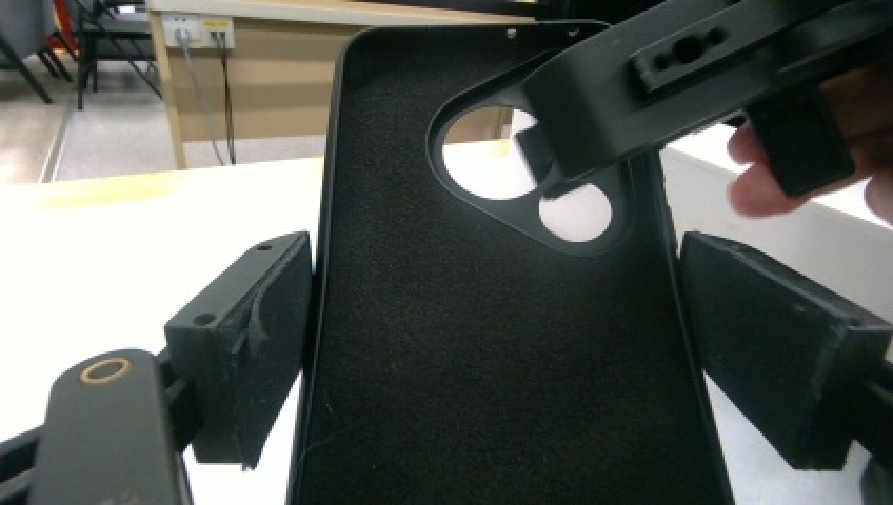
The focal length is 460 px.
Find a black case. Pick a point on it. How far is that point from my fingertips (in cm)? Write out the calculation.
Where the fingertips would meet: at (488, 278), depth ≈ 11.2 cm
Black case: at (504, 379), depth ≈ 7.8 cm
Forward = object depth − fingertip depth = 7.8 − 11.2 = -3.4 cm
Right of the fingertips ≈ 0.0 cm
Down from the fingertips ≈ 1.5 cm
Total distance = √(forward² + right² + down²) = √((-3.4)² + 0.0² + 1.5²) = 3.7 cm
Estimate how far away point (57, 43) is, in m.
2.935
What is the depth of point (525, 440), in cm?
7.4
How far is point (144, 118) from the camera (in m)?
2.488
